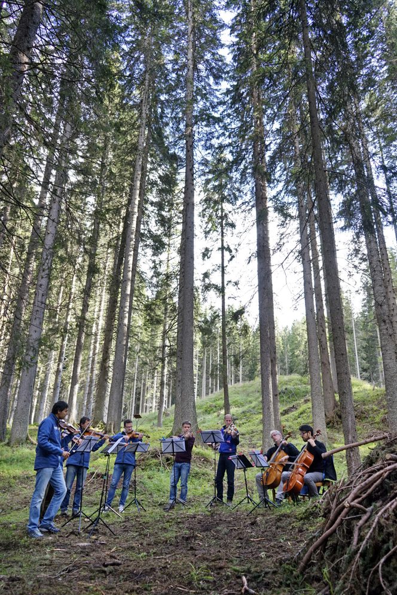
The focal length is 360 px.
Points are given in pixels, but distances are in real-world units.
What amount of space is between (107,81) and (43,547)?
353 inches

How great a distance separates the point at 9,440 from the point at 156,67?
16.0 metres

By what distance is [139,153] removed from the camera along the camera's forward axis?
15562 mm

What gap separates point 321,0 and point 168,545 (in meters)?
10.5

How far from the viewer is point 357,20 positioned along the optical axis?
295 inches

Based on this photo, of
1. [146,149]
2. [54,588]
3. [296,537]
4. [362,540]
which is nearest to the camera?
[362,540]

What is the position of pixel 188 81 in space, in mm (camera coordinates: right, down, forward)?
(-426, -8810, 14703)

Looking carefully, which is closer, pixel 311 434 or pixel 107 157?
pixel 311 434

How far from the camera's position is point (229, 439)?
29.0 ft

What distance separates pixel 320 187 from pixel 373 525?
638 cm

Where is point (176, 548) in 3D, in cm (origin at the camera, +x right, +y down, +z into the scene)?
(-30, 341, 491)

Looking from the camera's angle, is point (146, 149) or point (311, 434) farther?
point (146, 149)

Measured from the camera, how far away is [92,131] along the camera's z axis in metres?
9.00

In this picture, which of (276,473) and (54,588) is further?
(276,473)

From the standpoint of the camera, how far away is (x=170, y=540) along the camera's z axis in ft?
17.5

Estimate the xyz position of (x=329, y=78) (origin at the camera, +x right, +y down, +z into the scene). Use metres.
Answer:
(2.94, -4.94, 8.12)

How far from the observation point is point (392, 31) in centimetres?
1365

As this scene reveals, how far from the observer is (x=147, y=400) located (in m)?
58.0

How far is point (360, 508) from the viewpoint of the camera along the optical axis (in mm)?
2738

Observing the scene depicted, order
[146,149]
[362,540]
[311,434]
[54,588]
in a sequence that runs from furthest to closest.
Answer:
[146,149] → [311,434] → [54,588] → [362,540]

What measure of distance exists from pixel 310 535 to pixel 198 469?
8.26 m

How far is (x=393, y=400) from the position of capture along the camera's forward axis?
36.0 feet

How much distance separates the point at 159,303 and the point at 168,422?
18466 mm
